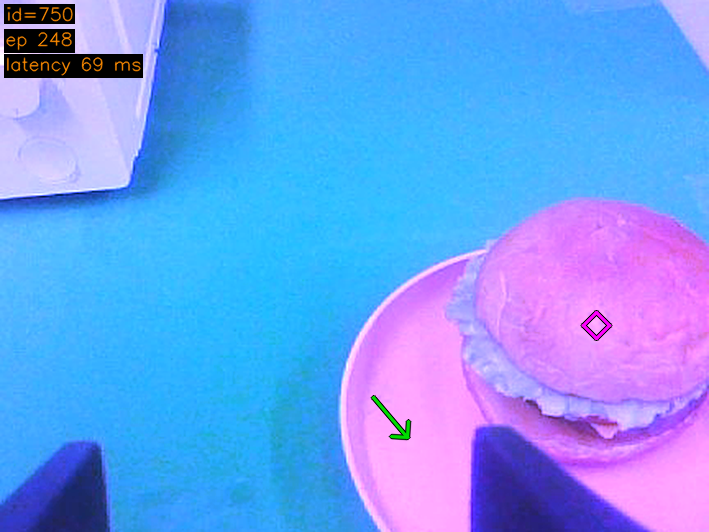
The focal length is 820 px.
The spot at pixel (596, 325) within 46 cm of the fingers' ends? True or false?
True.

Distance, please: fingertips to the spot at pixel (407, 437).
29.4 cm.

